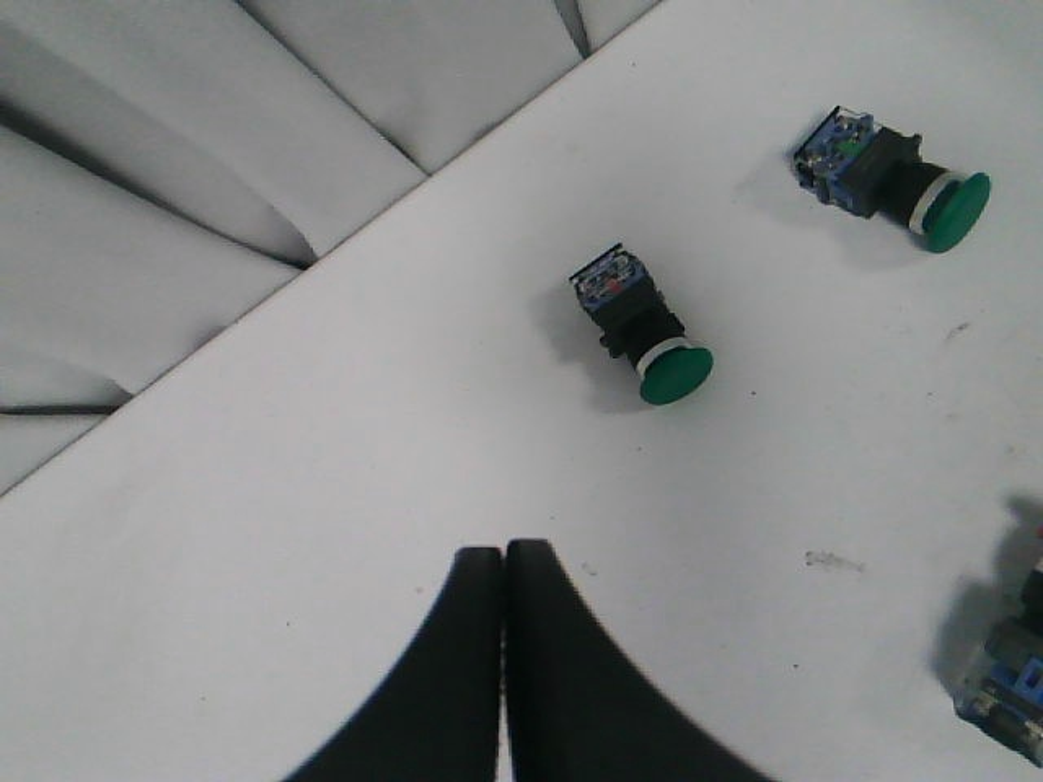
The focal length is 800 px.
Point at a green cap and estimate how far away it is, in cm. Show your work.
Pixel: (678, 370)
Edges: (640, 394), (709, 353)
Size in pixels = sqrt((709 - 640)**2 + (394 - 353)**2) = 80 px
Real size ~ 3.7 cm
Distance from the camera = focal length * real size / size in pixels = 800 * 3.7 / 80 = 37.0 cm
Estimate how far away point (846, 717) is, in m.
0.330
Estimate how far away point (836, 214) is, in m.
0.388
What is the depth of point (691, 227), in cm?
41.6
